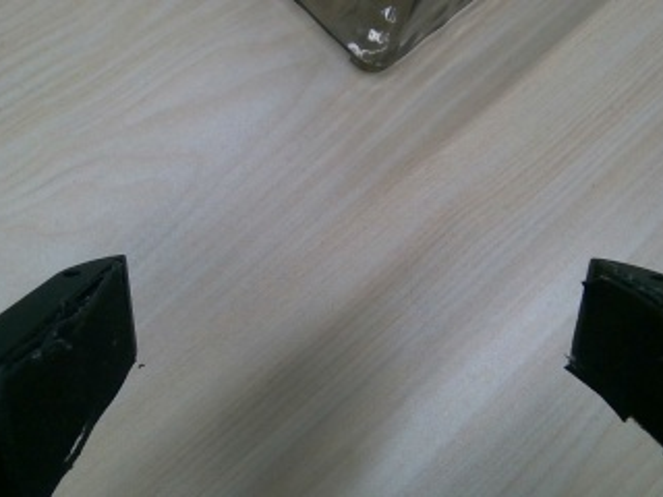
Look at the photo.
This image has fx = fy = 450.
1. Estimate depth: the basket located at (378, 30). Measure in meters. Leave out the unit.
0.161
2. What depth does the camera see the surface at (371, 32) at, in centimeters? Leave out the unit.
16.2
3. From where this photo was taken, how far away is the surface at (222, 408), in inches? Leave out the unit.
5.6
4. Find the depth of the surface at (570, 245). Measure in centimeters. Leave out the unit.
16.8
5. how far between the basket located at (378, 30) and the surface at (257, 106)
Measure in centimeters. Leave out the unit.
5.1
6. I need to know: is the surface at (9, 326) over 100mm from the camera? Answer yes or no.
No.
